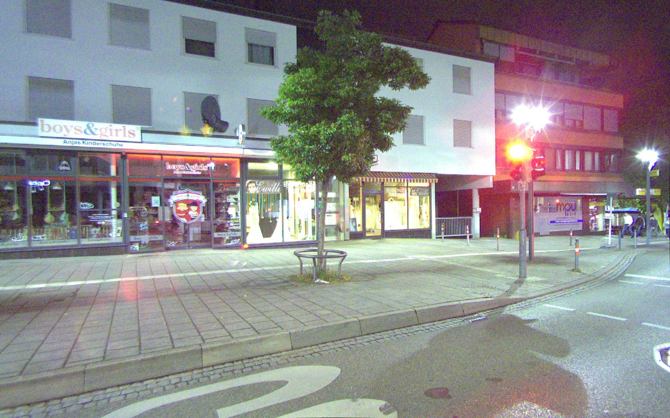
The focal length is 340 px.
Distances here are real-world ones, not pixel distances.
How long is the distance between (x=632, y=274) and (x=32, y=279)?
13908 millimetres

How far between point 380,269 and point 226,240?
595 centimetres

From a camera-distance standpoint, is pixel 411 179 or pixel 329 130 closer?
pixel 329 130

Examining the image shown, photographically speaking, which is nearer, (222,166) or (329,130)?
(329,130)

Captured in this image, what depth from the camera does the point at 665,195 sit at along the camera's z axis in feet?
89.8

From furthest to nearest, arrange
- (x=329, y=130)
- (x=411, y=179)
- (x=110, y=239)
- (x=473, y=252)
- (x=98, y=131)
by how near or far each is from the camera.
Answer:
(x=411, y=179) > (x=473, y=252) > (x=110, y=239) > (x=98, y=131) > (x=329, y=130)

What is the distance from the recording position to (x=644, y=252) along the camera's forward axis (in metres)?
14.5

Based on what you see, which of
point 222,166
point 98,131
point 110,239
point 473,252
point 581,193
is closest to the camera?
point 98,131

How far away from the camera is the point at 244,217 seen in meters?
11.8

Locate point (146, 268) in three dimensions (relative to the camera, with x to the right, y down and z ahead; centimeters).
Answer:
(-439, 126, 787)

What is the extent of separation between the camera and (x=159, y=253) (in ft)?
32.8

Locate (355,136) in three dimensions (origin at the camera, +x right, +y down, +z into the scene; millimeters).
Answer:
(340, -1363, 6471)

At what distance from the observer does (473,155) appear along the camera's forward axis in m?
19.7

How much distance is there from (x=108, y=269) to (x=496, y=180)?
19.3m

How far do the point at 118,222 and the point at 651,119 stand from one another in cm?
3695

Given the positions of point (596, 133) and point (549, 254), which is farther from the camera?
point (596, 133)

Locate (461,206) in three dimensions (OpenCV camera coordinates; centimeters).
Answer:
(873, -34, 2428)

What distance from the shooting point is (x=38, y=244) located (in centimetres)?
949

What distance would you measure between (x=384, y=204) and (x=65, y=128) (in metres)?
14.6

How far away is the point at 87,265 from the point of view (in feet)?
26.5

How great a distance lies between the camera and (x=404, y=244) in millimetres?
14173

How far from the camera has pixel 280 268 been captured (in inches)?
331

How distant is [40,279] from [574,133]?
97.2ft
